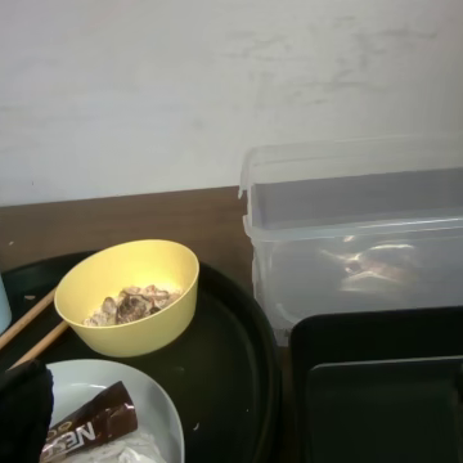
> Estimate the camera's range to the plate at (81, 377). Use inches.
It's roughly 11.9in from the lens.
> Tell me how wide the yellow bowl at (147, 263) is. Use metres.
0.114m, roughly.
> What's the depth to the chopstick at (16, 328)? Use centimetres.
37.0cm, roughly.
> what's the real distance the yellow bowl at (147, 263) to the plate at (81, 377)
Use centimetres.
It's about 12.3cm.
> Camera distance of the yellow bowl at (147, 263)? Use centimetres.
Looks like 39.6cm.
